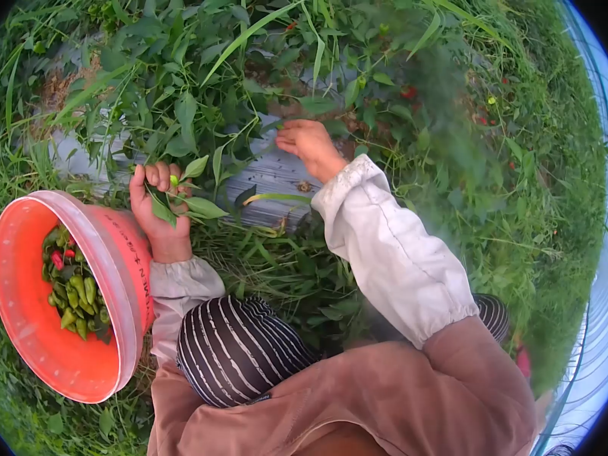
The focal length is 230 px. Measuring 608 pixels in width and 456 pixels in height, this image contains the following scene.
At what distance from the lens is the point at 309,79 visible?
477 mm

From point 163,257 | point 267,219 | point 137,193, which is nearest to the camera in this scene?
point 137,193

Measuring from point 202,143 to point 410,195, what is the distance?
36.8cm

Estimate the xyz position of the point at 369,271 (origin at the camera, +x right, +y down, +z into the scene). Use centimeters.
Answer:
(10.0, 6.5, 34.2)

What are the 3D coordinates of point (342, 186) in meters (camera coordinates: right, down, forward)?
(0.051, -0.055, 0.302)

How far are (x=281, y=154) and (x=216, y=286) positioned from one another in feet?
0.984

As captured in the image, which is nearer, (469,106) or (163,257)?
(163,257)

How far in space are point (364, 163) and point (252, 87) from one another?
0.611ft

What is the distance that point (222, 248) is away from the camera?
1.654 feet

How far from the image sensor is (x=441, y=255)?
26.6 centimetres

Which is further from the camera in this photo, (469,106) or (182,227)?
(469,106)

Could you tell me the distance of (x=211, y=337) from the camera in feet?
0.596

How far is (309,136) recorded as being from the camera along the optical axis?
345 mm

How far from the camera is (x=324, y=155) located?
1.119 feet

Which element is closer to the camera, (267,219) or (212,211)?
(212,211)

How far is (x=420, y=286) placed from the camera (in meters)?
0.241

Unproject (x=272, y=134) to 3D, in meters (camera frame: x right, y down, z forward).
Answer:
(-0.066, -0.199, 0.469)

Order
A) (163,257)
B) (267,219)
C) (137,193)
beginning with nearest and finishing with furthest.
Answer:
(137,193) < (163,257) < (267,219)

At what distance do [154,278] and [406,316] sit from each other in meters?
0.349

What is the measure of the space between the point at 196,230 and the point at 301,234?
235 millimetres

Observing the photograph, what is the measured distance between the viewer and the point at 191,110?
0.710 feet

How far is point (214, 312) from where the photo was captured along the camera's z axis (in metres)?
0.207

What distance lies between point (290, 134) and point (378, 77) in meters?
0.179
